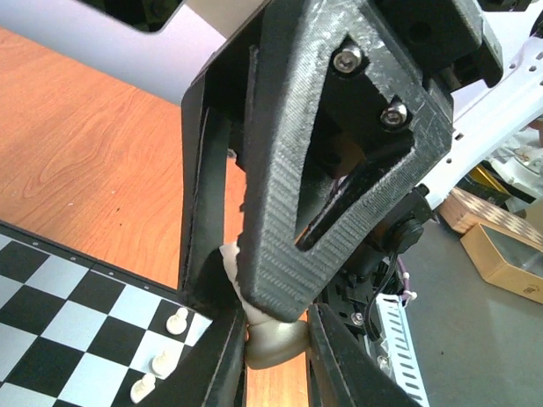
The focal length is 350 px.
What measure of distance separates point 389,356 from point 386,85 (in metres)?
0.37

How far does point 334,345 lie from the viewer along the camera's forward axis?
0.07 metres

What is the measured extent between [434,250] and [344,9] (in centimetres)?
62.8

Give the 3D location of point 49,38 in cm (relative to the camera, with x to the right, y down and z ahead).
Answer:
(-39.9, -29.8, 61.2)

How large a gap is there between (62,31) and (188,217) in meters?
0.69

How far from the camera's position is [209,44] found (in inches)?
23.87

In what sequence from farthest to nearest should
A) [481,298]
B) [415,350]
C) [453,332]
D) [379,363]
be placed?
[481,298] → [453,332] → [415,350] → [379,363]

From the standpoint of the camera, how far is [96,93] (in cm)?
51.8

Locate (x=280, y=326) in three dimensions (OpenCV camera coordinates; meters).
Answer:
(0.002, 0.029, 0.080)

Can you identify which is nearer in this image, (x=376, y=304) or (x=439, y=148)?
(x=439, y=148)

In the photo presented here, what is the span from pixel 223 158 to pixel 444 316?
0.49m

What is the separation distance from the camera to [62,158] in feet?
1.28

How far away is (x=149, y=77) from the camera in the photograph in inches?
25.32

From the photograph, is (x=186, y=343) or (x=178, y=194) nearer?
(x=186, y=343)

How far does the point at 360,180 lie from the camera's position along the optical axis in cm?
9.7

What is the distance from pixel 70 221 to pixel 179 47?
16.10 inches

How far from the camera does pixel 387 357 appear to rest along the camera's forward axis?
38.1cm

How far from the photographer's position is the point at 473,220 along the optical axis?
27.61 inches

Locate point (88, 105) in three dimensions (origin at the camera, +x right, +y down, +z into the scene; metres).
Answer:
(-0.261, -0.141, 0.487)

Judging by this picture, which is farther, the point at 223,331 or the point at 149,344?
the point at 149,344

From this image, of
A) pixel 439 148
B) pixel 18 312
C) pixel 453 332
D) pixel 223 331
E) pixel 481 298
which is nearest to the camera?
pixel 223 331

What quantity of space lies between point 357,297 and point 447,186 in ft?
0.54

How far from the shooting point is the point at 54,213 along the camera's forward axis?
0.33 m
